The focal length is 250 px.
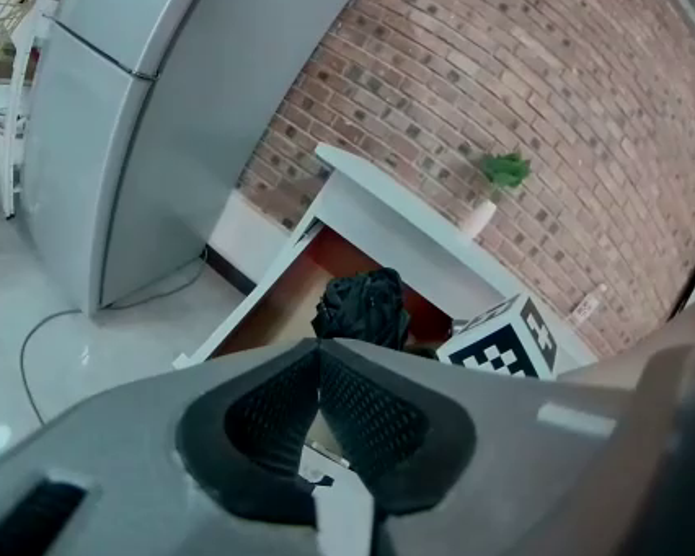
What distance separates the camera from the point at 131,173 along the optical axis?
0.346 meters

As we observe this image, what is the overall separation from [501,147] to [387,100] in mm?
416

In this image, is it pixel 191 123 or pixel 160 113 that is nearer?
pixel 160 113

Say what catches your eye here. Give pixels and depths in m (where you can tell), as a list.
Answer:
- grey fridge (203, 35): 0.248 m
- brick wall (531, 52)
- umbrella (362, 307): 0.227 m

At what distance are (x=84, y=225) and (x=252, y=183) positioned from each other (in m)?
0.613

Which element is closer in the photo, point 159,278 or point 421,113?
point 421,113

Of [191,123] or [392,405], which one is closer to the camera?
[392,405]

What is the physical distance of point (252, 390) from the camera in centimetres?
7.3

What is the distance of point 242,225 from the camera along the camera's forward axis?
0.898m

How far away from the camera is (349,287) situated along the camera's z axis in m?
0.236

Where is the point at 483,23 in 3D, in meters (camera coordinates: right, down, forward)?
(0.495, -0.797, 0.507)

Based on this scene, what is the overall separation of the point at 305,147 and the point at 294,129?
0.079 m

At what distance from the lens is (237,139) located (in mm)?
609

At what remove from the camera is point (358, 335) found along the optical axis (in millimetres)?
222

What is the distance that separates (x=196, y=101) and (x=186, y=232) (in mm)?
479

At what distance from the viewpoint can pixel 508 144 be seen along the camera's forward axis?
686mm

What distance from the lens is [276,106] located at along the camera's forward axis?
655mm

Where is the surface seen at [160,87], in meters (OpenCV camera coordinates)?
(-0.314, -0.310, 0.266)
